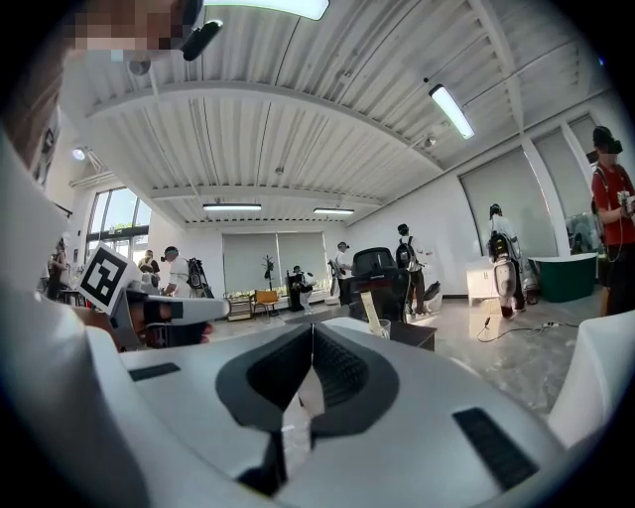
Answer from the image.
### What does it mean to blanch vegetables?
Boil them briefly, then chill in ice water

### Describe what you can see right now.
A fisheye view past a pale gripper shows a bright white room with a ribbed ceiling, strip lights, a black-and-white square marker on the left and several people standing around.

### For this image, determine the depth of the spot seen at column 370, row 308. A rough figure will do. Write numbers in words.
Fifty-three centimetres

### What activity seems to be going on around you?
Several people wearing headgear and backpacks seem to be working at different spots around a large room.

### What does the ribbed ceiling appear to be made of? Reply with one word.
Metal

